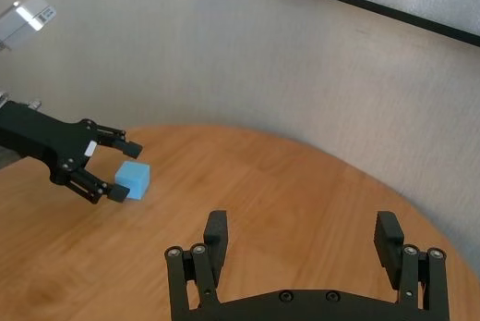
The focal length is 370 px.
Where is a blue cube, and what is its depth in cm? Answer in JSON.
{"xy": [133, 174], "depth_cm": 42.2}
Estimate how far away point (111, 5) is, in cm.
84.7
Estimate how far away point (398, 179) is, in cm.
54.9
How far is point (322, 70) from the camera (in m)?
0.573
